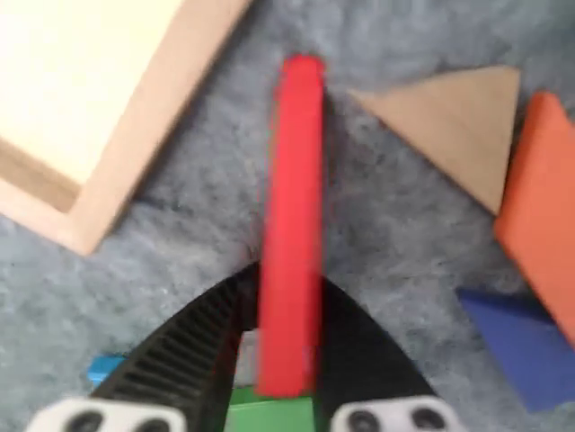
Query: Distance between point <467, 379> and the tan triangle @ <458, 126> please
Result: It comes to 0.088 meters.
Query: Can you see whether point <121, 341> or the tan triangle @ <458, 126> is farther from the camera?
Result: Point <121, 341> is further.
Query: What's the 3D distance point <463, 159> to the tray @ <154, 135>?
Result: Estimated: 0.069 meters.
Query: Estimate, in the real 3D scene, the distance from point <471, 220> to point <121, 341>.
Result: That's roughly 0.113 meters.
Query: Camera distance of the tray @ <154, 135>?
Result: It's 0.090 meters away.
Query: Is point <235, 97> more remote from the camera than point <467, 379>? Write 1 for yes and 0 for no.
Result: 0
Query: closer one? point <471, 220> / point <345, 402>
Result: Point <345, 402> is the nearer one.
